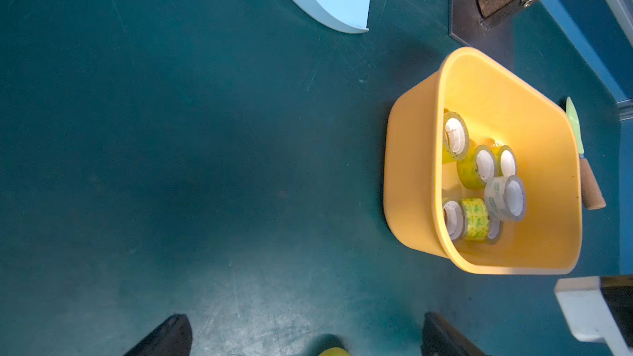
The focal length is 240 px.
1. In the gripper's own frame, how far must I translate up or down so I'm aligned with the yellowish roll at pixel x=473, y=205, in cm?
down by 3.1
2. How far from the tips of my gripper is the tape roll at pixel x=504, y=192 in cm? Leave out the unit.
24.4
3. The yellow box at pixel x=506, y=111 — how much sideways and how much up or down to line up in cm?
right by 21.3 and up by 3.5
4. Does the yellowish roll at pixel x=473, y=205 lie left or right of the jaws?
right
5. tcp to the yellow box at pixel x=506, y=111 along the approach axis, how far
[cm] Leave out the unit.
19.3
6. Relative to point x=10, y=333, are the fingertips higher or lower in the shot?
higher
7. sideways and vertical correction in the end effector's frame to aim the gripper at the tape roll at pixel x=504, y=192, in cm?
right by 19.6 and down by 2.8
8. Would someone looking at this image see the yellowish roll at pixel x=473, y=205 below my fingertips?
no
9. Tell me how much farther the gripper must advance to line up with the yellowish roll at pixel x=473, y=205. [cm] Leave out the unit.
12.3
